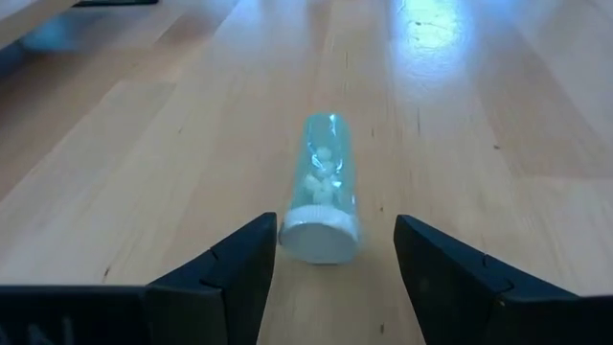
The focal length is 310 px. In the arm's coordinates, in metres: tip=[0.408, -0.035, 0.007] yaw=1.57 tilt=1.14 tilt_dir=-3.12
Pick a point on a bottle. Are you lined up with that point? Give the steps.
Bottle: at (324, 195)
Where the gripper would land, going straight down: (338, 229)
Gap right in the image ≈ -0.005 m
Gap up in the image ≈ 0.007 m
Image right, in the arm's axes = (cos(yaw), sin(yaw)) = (cos(1.57), sin(1.57)) = (0.001, 1.000)
Image up, in the arm's axes = (-sin(yaw), cos(yaw)) = (-1.000, 0.001)
Move = gap right · image right + gap up · image up = -0.005 · (0.001, 1.000) + 0.007 · (-1.000, 0.001) = (-0.007, -0.005) m
Goal = tip + move = (0.408, -0.035) + (-0.007, -0.005) = (0.401, -0.040) m
Length of the move = √((-0.007)² + (-0.005)²) = 0.009 m
Lined up (within 0.02 m)? 0.009 < 0.02, so yes
